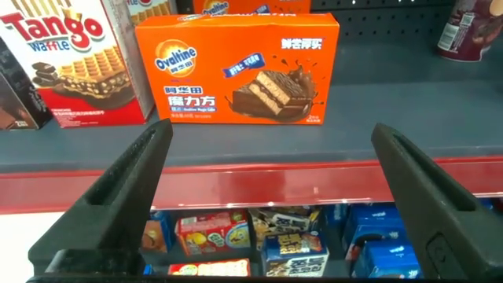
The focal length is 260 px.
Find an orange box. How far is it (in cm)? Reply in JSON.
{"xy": [238, 67], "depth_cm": 22.2}
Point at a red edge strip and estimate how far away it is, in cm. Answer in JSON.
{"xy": [288, 184], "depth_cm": 21.8}
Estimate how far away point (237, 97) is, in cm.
24.0
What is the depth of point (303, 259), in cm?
40.6
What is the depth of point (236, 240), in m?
0.541
